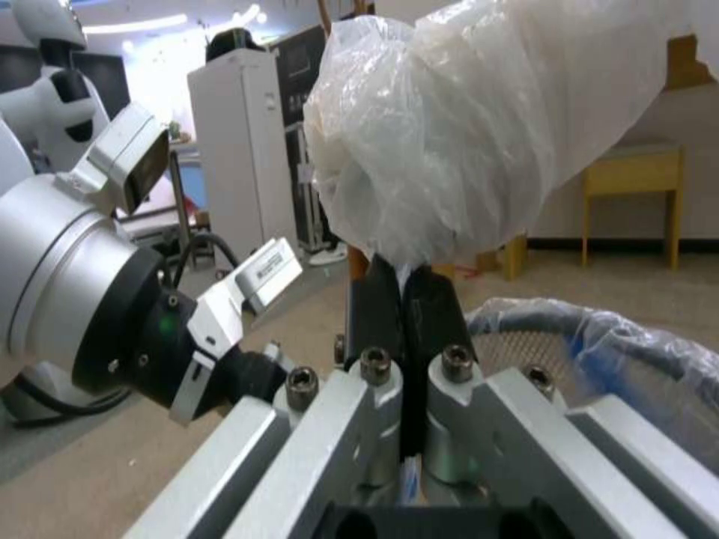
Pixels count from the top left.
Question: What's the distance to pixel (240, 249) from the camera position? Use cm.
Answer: Roughly 235.6 centimetres.

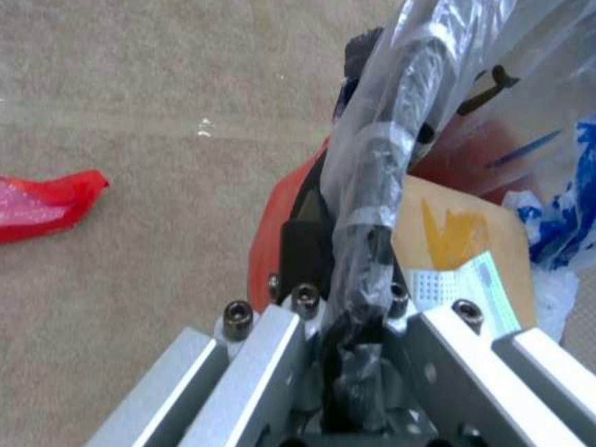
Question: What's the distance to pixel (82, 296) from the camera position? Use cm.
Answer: Roughly 40.6 centimetres.

